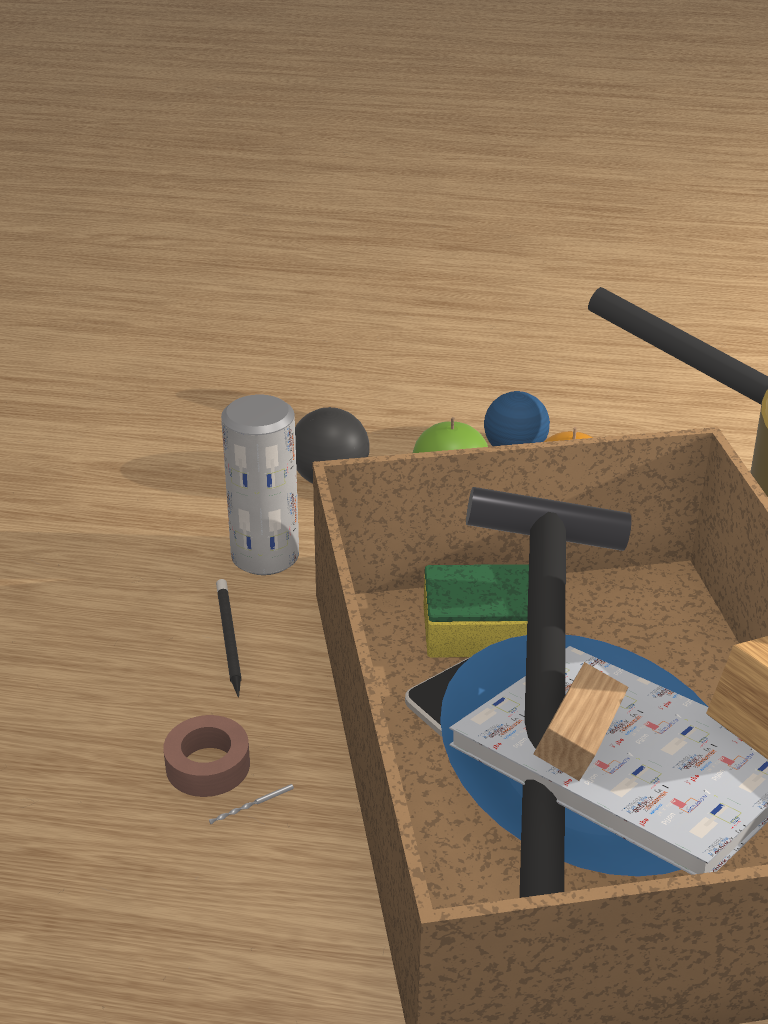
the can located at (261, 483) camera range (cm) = 99.1
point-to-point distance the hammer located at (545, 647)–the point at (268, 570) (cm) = 27.2
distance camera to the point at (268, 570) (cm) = 103.7
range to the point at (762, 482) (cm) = 102.7
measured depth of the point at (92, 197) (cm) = 165.5
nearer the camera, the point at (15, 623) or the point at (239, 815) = point at (239, 815)
